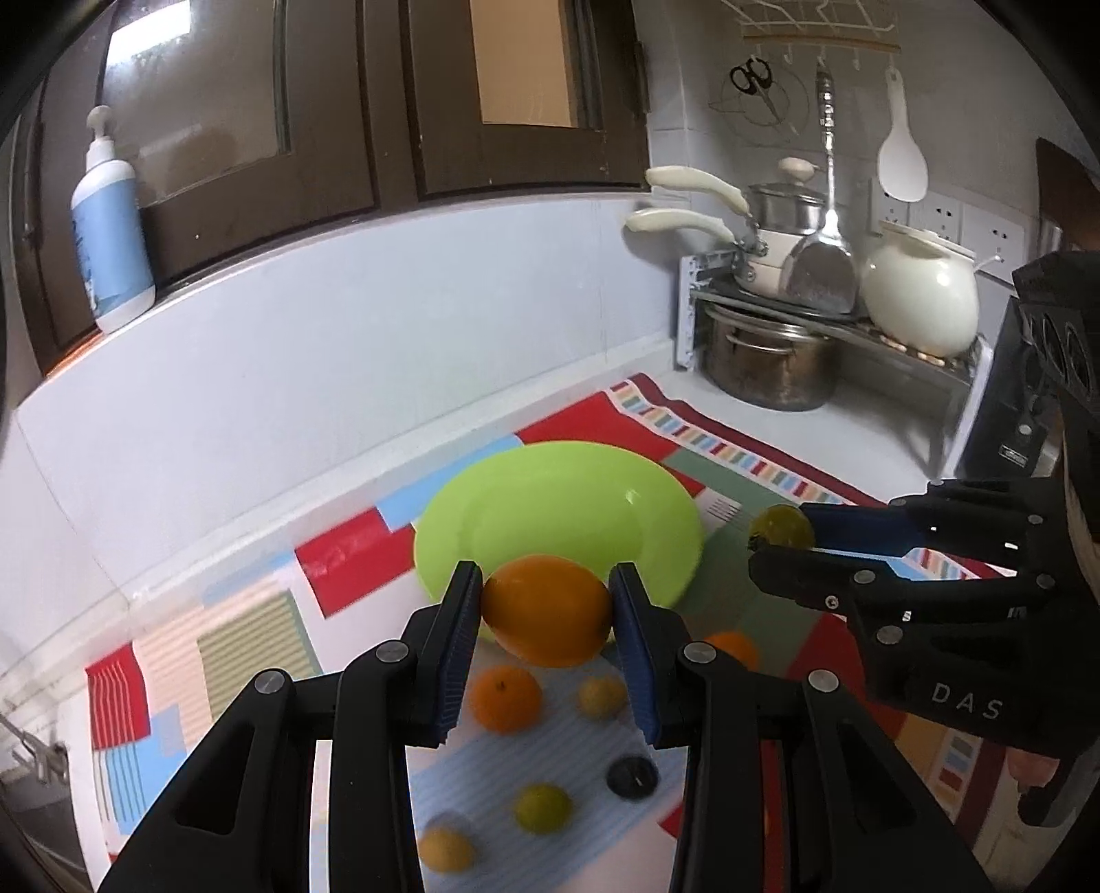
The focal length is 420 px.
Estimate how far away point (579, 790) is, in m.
0.173
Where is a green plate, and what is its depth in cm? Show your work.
Position in the image: (597, 507)
Edge pixels: (420, 518), (701, 526)
Size in the image = sqrt((701 - 420)^2 + (526 - 518)^2) = 281 px
Real size: about 22.1 cm
Depth = focal length * real size / size in the image = 420 * 22.1 / 281 = 33.0 cm
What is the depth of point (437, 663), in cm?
7.5
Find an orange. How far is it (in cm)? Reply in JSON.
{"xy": [548, 608], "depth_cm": 10.3}
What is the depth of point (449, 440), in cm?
38.6
